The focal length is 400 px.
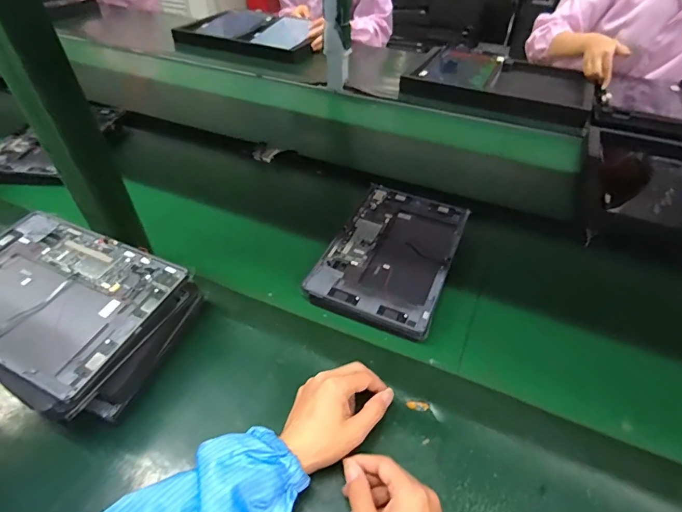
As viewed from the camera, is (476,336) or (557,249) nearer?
(476,336)

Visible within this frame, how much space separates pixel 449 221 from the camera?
0.620m

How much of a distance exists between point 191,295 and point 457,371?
0.323 meters

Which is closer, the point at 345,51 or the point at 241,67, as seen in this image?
the point at 345,51

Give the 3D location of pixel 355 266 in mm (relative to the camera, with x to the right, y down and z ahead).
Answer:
(20, 15, 548)

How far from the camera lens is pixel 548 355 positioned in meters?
0.476

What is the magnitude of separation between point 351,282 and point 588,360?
0.298 meters

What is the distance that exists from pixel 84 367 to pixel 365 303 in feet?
0.995

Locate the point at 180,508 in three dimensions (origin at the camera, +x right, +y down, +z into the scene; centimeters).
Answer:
(-12.8, 20.1, 31.9)

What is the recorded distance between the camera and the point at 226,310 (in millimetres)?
502

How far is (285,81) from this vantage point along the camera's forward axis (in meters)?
1.052

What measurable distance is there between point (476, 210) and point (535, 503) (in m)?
0.443

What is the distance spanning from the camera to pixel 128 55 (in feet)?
3.863

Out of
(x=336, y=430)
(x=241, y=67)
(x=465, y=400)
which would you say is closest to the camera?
(x=336, y=430)

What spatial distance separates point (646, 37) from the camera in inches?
40.09

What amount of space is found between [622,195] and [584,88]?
15.78 inches

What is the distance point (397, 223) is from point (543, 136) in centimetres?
47.7

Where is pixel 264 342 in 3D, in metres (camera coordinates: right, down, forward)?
(-0.091, 0.104, 0.480)

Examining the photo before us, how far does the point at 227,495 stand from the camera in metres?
0.312

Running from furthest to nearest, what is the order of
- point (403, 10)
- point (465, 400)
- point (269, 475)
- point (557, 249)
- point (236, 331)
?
point (403, 10), point (557, 249), point (236, 331), point (465, 400), point (269, 475)

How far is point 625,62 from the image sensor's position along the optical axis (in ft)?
3.454

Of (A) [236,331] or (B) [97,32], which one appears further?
(B) [97,32]

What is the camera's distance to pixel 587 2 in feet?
3.431
